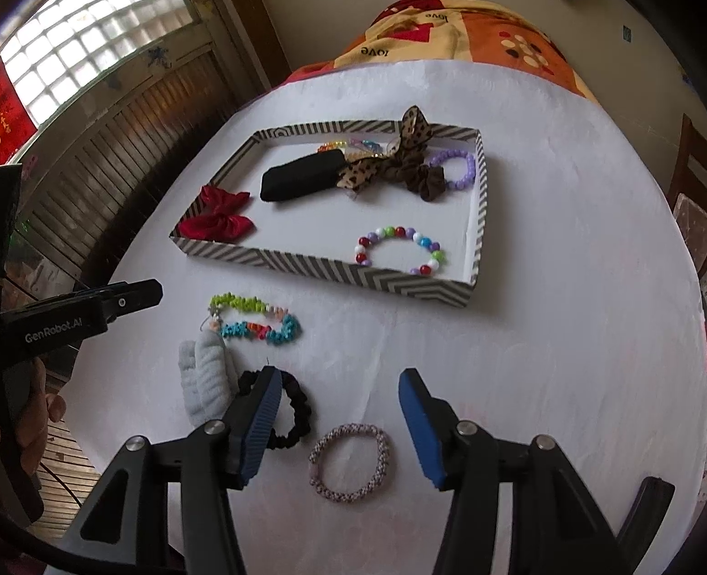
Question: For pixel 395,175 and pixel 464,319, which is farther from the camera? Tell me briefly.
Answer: Pixel 395,175, I'd say.

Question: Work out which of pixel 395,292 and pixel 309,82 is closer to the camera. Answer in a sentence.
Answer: Pixel 395,292 is the nearer one.

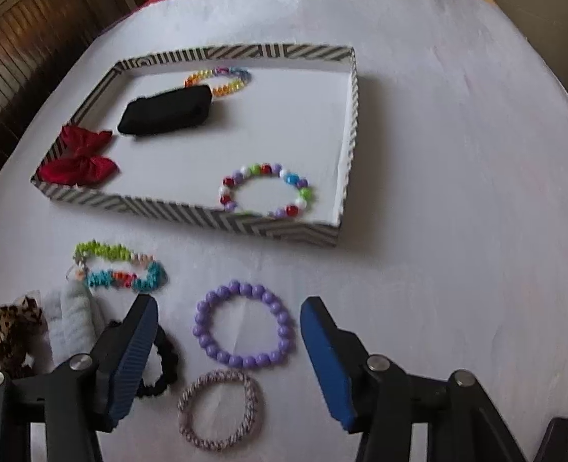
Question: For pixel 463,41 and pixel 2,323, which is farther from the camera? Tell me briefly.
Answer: Pixel 463,41, I'd say.

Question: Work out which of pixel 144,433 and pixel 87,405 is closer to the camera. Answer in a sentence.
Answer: Pixel 87,405 is the nearer one.

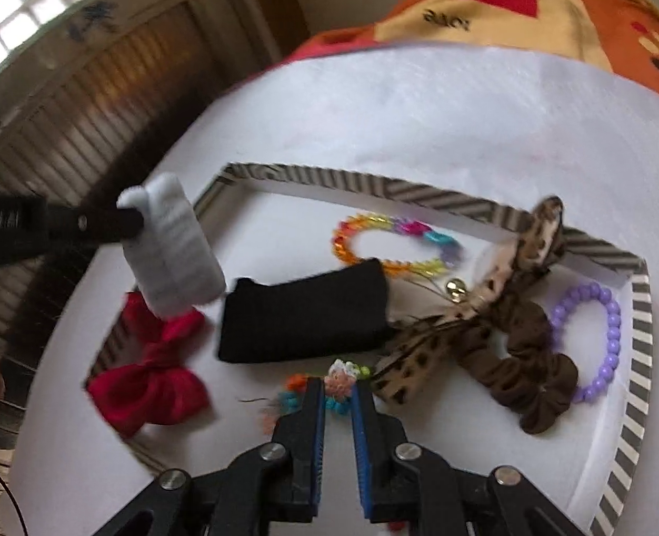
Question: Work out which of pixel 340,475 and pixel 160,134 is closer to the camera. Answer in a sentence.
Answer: Pixel 340,475 is the nearer one.

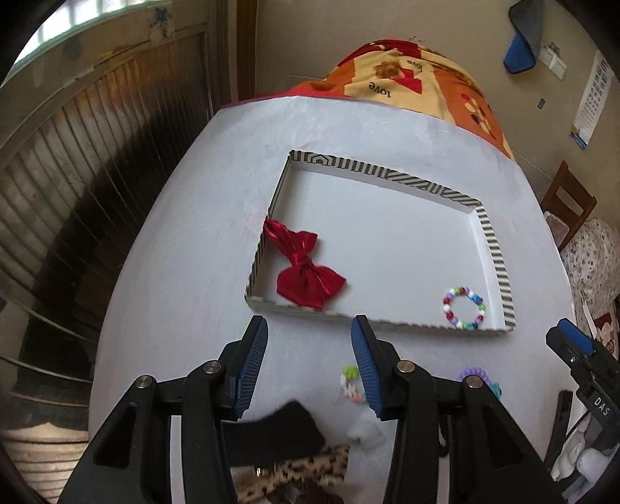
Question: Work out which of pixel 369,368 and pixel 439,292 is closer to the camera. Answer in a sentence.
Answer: Pixel 369,368 is the nearer one.

